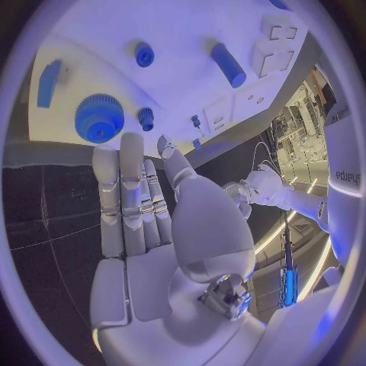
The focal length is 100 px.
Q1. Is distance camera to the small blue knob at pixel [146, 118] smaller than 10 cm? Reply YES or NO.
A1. NO.

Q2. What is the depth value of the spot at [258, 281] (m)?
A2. Around 1.736 m.

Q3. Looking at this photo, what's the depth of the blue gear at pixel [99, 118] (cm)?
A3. Its depth is about 8.0 cm.

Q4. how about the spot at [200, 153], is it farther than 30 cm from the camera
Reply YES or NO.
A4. YES.

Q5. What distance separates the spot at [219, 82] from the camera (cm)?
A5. Its depth is about 12.2 cm.

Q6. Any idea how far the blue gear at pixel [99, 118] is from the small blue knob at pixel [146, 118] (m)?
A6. The distance is about 0.062 m.

